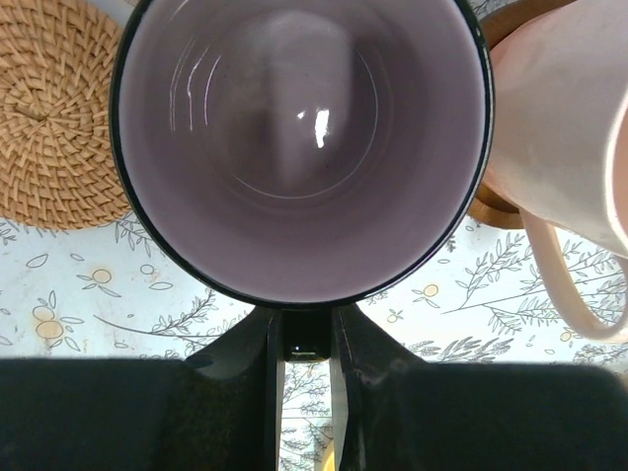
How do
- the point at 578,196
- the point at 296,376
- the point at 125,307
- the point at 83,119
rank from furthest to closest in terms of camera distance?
the point at 296,376 > the point at 125,307 > the point at 83,119 > the point at 578,196

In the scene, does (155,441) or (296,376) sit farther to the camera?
(296,376)

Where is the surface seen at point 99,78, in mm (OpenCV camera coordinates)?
(-88, -64, 157)

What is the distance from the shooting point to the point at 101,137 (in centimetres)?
16.5

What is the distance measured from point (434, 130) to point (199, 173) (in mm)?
69

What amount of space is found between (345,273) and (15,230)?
0.165 m

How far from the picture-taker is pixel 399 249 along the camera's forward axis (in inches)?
4.11

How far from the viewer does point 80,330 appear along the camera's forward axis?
0.655 feet

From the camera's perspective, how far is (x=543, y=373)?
0.033 metres

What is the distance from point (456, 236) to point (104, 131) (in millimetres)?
181

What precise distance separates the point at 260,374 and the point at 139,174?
0.175ft

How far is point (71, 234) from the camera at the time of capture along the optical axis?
18.3cm

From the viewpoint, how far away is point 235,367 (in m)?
0.068

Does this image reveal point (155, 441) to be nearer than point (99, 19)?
Yes

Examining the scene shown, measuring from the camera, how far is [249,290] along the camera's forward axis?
0.099 meters

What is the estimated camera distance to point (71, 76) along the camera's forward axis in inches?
6.13

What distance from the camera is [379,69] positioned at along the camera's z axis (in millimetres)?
120

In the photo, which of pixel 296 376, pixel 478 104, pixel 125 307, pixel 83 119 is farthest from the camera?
pixel 296 376

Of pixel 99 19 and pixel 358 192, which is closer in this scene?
pixel 358 192

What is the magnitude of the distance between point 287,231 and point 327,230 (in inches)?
0.49

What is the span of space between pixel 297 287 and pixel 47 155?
0.441ft

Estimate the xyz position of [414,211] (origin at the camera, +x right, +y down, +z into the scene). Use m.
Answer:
(0.028, -0.007, 0.108)

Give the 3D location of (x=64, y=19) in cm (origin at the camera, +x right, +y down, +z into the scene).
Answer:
(-9.6, -8.3, 14.8)
